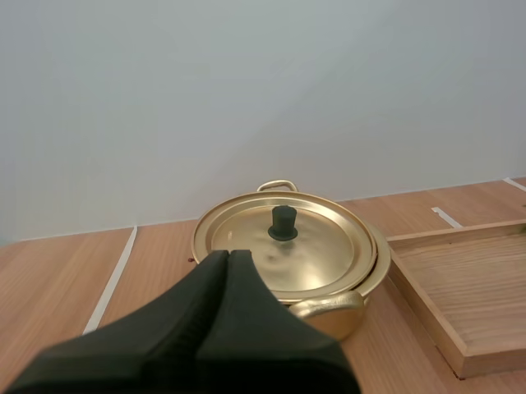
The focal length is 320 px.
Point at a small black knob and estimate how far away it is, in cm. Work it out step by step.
Pixel: (282, 230)
Edges: (282, 205), (282, 240)
Size in pixels = 240 - 205 = 35 px
True size ≈ 3.2 cm
Depth = focal length · true size / size in pixels = 320 · 3.2 / 35 = 29.3 cm
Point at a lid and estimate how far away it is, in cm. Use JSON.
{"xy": [313, 249], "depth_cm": 28.2}
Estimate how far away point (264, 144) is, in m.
0.465
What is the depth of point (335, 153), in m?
0.483
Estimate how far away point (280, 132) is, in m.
0.460
